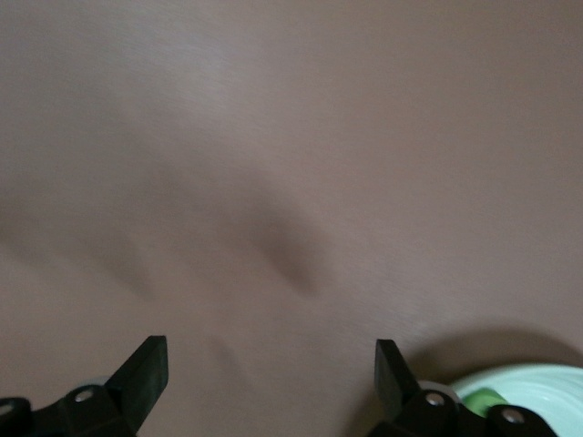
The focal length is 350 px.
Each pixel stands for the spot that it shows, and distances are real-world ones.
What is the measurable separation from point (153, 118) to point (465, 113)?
0.572 feet

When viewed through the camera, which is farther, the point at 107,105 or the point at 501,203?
the point at 501,203

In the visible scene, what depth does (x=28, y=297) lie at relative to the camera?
7.60 inches

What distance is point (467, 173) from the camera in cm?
20.4

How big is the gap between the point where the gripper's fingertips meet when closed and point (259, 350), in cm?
4.4

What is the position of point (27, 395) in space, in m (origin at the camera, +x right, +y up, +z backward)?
(-0.150, -0.098, -0.198)

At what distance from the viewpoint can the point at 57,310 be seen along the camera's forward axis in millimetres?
195

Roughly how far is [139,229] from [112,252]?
0.065 feet

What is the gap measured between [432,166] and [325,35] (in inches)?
3.69

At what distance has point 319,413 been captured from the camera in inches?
8.31

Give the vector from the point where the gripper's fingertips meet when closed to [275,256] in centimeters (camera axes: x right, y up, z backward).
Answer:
(0.0, 4.3, -3.6)

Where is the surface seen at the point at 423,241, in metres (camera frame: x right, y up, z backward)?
(0.075, -0.011, -0.206)

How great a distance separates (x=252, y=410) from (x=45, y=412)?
0.126 metres

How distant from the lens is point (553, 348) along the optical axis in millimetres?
217

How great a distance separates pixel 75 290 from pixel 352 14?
0.216m

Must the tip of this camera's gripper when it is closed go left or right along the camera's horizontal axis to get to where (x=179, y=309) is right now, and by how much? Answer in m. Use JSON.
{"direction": "left", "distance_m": 0.054}

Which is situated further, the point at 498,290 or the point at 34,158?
the point at 498,290

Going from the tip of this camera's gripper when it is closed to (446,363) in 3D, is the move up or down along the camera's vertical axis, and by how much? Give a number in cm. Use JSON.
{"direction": "down", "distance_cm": 2.4}

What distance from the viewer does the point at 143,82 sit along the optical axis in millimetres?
187

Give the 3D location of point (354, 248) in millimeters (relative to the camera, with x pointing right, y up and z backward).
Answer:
(35, -15, -203)

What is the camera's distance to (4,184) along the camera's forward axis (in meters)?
0.187

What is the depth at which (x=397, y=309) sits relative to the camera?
8.20 inches

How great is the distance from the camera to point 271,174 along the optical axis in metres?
0.196

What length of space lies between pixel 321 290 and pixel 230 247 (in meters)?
0.058

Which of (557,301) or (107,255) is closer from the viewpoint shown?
(107,255)
